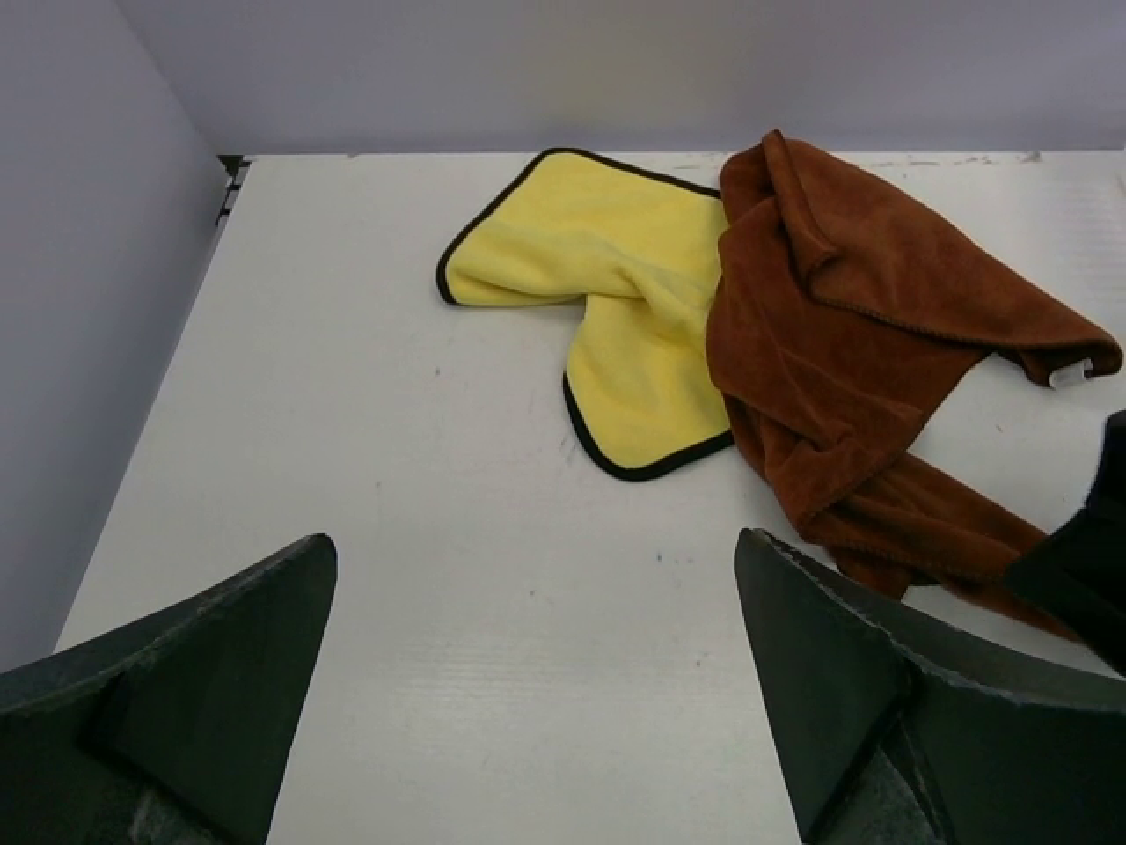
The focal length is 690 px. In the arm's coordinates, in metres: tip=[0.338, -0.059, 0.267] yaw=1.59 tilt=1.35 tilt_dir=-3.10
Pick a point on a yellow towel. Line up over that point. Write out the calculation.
Yellow towel: at (607, 289)
Going straight down, the gripper lands at: (592, 702)
Error right in the image: about 0.016 m
Error up in the image: about 0.251 m
Image right, in the arm's axes = (cos(yaw), sin(yaw)) = (cos(1.59), sin(1.59)) = (-0.019, 1.000)
Image up, in the arm's axes = (-sin(yaw), cos(yaw)) = (-1.000, -0.019)
Move = error right * image right + error up * image up = 0.016 * (-0.019, 1.000) + 0.251 * (-1.000, -0.019) = (-0.251, 0.011) m
Goal = tip + move = (0.338, -0.059) + (-0.251, 0.011) = (0.087, -0.048) m
Length of the move = sqrt((-0.251)^2 + 0.011^2) = 0.251 m
Lined up before the move (within 0.02 m)? 0.251 >= 0.02, so no
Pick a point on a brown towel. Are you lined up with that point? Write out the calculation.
Brown towel: at (845, 335)
Going straight down, the gripper lands at: (592, 702)
Error right in the image: about 0.175 m
Error up in the image: about 0.230 m
Image right, in the arm's axes = (cos(yaw), sin(yaw)) = (cos(1.59), sin(1.59)) = (-0.019, 1.000)
Image up, in the arm's axes = (-sin(yaw), cos(yaw)) = (-1.000, -0.019)
Move = error right * image right + error up * image up = 0.175 * (-0.019, 1.000) + 0.230 * (-1.000, -0.019) = (-0.233, 0.171) m
Goal = tip + move = (0.338, -0.059) + (-0.233, 0.171) = (0.105, 0.112) m
Length of the move = sqrt((-0.233)^2 + 0.171^2) = 0.289 m
Lined up (within 0.02 m)? 0.289 >= 0.02, so no
